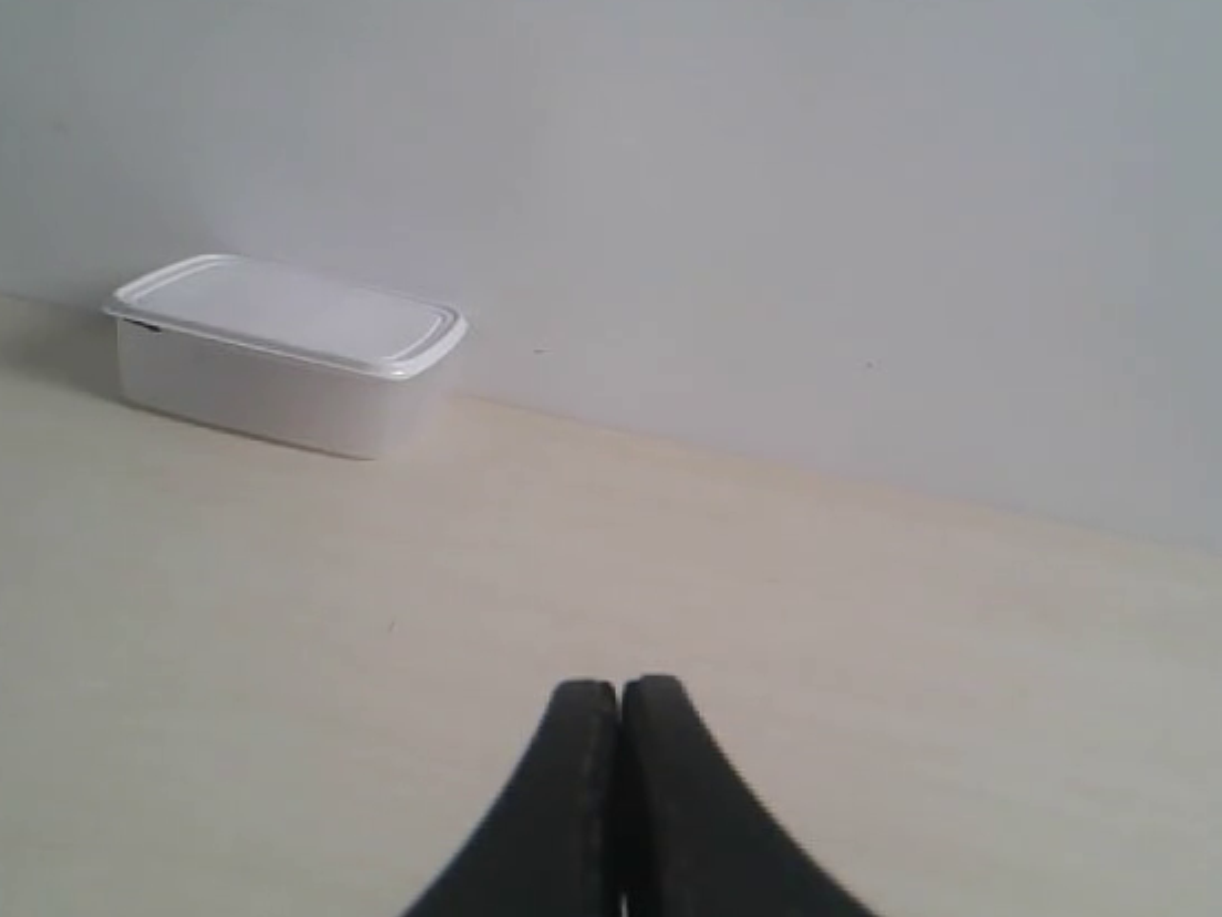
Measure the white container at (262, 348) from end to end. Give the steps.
Actual span ~ 19.3 cm
Opposite edges: (104, 309), (441, 393)
Apparent span = sqrt((441 - 104)**2 + (393 - 309)**2) = 347 px
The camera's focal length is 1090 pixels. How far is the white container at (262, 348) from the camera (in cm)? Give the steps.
Distance from the camera = focal length * actual span / apparent span = 1090 * 19.3 / 347 = 60.6 cm
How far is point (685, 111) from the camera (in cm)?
65.1
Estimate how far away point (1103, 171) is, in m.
0.638
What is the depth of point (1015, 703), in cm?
53.4
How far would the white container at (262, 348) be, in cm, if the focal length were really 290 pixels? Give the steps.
Distance from the camera = focal length * actual span / apparent span = 290 * 19.3 / 347 = 16.1 cm
